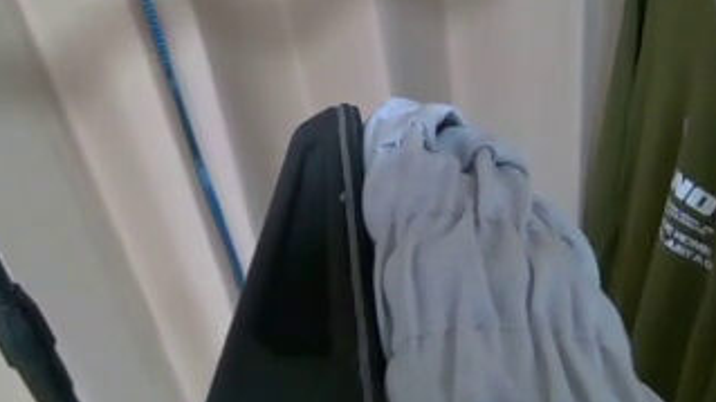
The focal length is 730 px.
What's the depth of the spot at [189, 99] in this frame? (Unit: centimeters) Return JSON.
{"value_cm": 67.0}
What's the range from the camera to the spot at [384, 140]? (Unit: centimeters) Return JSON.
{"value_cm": 11.1}
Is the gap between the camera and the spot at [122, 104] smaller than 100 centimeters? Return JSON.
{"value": true}
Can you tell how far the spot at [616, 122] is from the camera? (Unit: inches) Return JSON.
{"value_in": 25.1}
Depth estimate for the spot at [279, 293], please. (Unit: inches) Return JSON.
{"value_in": 3.7}
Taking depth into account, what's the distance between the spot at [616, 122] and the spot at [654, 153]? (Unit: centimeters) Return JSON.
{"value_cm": 7.4}
